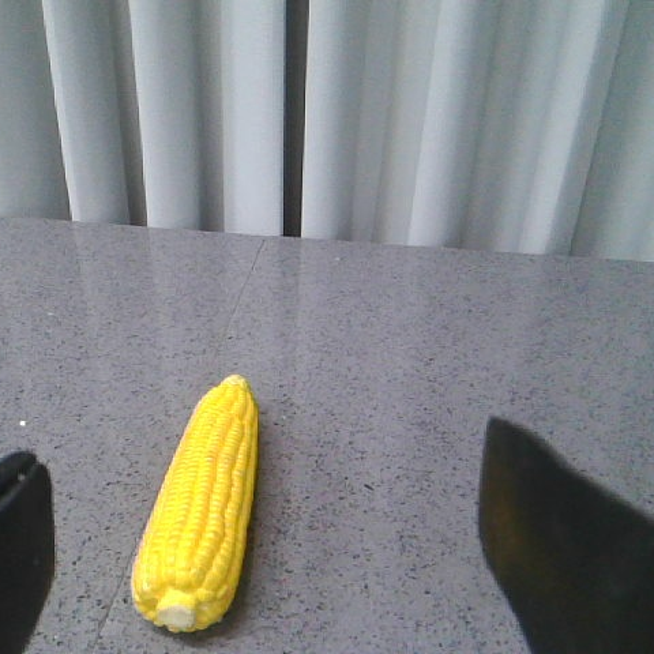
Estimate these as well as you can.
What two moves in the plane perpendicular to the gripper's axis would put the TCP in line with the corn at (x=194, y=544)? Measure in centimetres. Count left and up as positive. (+3.3, -13.7)
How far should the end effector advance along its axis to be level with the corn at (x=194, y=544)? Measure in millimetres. 153
